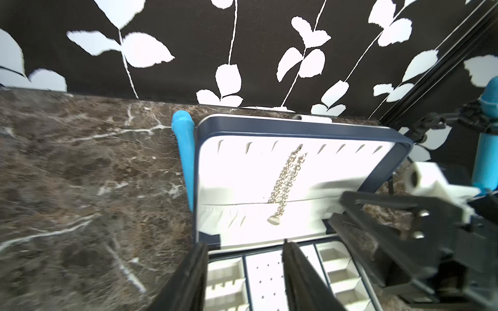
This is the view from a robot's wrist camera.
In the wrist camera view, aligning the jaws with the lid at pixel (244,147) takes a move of 0.0 cm to the left and 1.6 cm up.
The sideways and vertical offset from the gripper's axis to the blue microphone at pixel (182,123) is 13.3 cm to the left and 3.2 cm down.
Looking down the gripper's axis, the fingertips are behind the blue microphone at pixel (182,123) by 29.7 cm.
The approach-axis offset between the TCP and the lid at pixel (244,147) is 8.8 cm.
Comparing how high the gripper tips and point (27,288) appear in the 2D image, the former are higher.
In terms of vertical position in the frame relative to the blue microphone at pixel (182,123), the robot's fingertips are further down.
